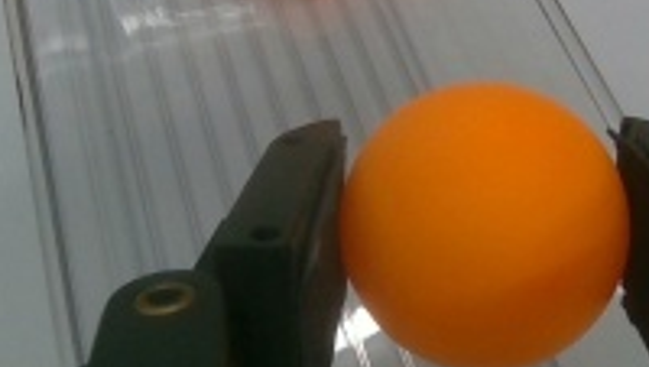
Input: Find out if the ribbed floor near (163,69) is farther than 30 centimetres from the camera
Output: no
Input: Is it the case that the surface at (306,342) lies farther from the camera than the surface at (219,63)?
Output: no
Input: Estimate the camera's range to the surface at (588,76). I need it in centimeters. Round it. Don't use digits.
Output: twenty-two centimetres
Input: What's the range from the camera to the surface at (34,235)? I need it in centimeters. Round it. Don't use digits.
Output: nineteen centimetres
